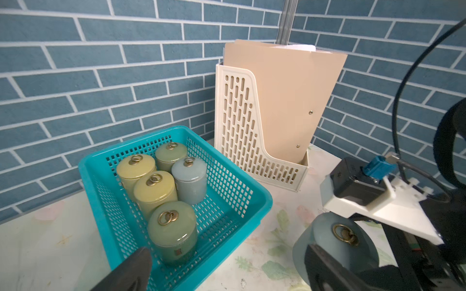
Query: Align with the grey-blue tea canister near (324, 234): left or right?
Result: Right
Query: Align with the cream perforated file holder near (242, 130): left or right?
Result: Right
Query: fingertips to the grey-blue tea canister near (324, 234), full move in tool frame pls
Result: 131 millimetres to the right, 100 millimetres down, 88 millimetres forward
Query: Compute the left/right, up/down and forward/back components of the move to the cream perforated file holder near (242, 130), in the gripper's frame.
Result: 38 millimetres to the right, 48 millimetres down, 335 millimetres forward
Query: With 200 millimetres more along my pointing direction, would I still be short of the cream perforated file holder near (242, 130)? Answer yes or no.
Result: Yes
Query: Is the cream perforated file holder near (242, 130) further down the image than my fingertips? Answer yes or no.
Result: No
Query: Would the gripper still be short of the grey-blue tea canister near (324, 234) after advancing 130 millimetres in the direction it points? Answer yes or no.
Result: No
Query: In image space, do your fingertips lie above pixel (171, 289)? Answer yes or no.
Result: Yes
